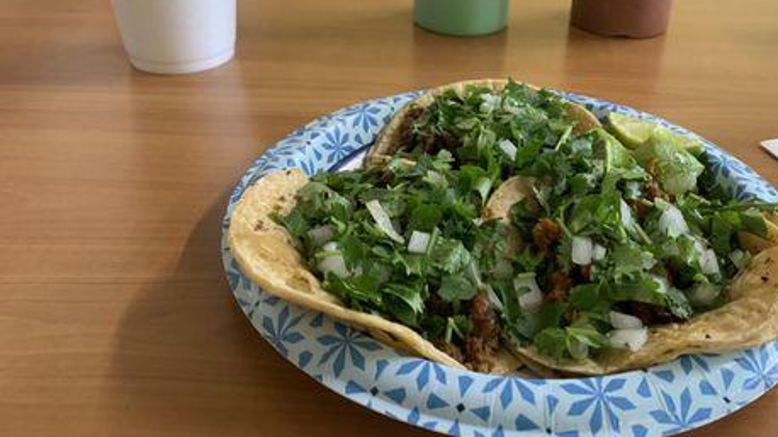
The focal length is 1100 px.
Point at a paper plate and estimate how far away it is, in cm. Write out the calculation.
Location: (507, 395)
Endpoints: (226, 267), (766, 390)
Size in pixels = sqrt((766 - 226)^2 + (390 - 267)^2) = 554 px
True size ≈ 21.4 cm
Distance = focal length * true size / size in pixels = 1100 * 21.4 / 554 = 42.5 cm
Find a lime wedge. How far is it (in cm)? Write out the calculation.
Location: (644, 131)
Endpoints: (608, 121), (704, 148)
Size in pixels = sqrt((704 - 608)^2 + (148 - 121)^2) = 100 px
True size ≈ 5.1 cm
Distance = focal length * true size / size in pixels = 1100 * 5.1 / 100 = 56.1 cm
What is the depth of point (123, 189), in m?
0.545
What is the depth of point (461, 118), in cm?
55.9
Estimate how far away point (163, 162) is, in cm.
56.8
